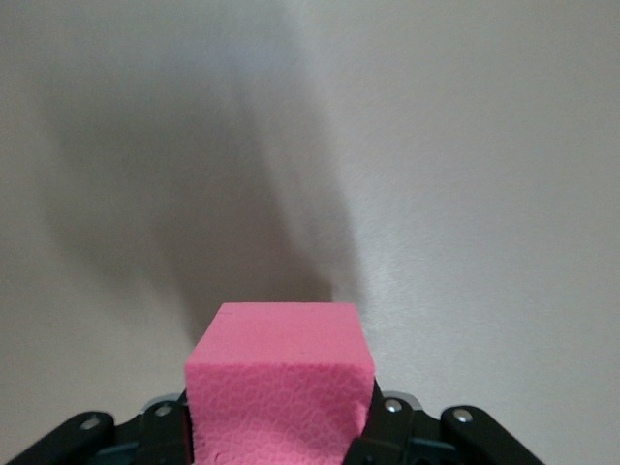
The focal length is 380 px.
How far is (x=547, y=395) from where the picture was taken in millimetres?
208

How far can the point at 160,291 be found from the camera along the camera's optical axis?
0.623 ft

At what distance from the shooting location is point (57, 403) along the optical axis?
194 millimetres

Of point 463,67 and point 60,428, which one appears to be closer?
point 60,428

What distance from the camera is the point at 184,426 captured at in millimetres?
107

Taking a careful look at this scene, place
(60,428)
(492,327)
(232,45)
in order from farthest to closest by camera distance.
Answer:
(492,327) > (232,45) > (60,428)

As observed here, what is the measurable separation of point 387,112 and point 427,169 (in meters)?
0.034

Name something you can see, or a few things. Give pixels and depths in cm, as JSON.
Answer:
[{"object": "pink cube", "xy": [279, 383], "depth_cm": 11.2}]

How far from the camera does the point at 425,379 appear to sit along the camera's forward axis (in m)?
0.203

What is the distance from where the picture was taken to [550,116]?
0.619 ft

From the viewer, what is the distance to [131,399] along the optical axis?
196mm

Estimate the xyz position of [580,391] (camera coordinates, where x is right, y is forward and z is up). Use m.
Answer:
(0.151, 0.208, -0.089)

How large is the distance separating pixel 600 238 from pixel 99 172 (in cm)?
26.0

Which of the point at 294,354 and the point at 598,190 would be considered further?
the point at 598,190

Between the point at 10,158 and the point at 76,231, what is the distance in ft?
0.149

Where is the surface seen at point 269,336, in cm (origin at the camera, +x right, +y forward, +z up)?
(-1.5, 13.0, -3.6)

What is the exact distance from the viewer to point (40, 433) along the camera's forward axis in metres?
0.195

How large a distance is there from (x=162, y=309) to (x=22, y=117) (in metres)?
0.113
